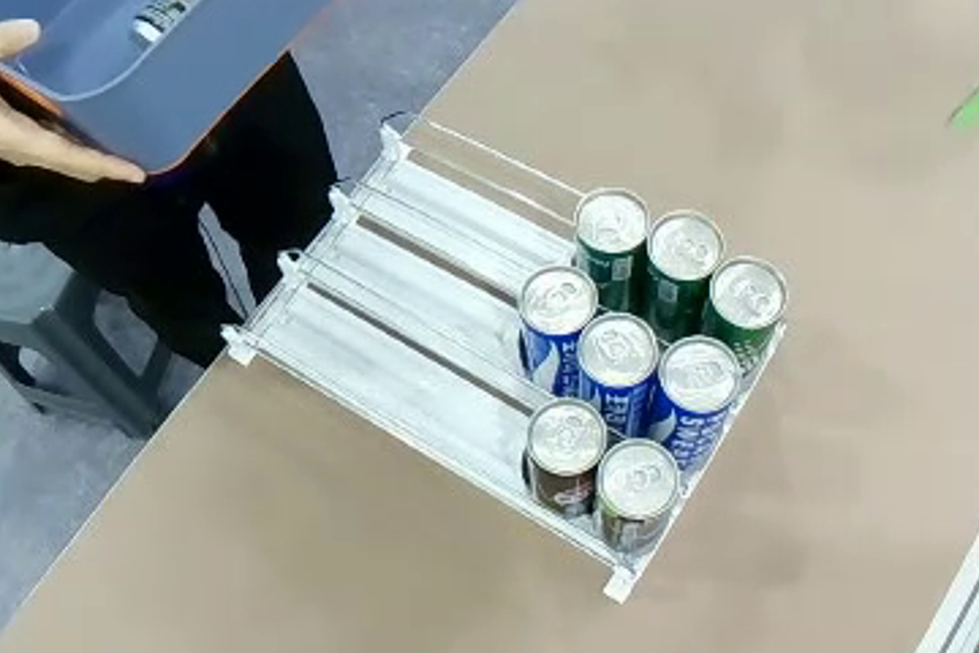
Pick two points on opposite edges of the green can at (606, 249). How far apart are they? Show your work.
Actual span ≈ 4.4 cm
Edge pixels: (578, 248), (643, 251)
Apparent span = √((643 − 578)² + (251 − 248)²) = 65 px
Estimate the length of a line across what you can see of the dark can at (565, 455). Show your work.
Actual span ≈ 4.7 cm
Edge pixels: (527, 448), (599, 463)
Apparent span = √((599 − 527)² + (463 − 448)²) = 74 px
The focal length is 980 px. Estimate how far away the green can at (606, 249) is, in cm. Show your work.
Depth = focal length × actual span ÷ apparent span = 980 × 4.4 ÷ 65 = 66.3 cm
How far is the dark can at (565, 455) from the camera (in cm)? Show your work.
Depth = focal length × actual span ÷ apparent span = 980 × 4.7 ÷ 74 = 62.2 cm
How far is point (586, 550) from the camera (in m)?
0.70
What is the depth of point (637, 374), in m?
0.60
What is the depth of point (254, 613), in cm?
74.2
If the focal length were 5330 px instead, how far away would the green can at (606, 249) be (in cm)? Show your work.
Depth = focal length × actual span ÷ apparent span = 5330 × 4.4 ÷ 65 = 360.8 cm
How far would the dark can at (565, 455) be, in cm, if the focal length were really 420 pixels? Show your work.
Depth = focal length × actual span ÷ apparent span = 420 × 4.7 ÷ 74 = 26.7 cm
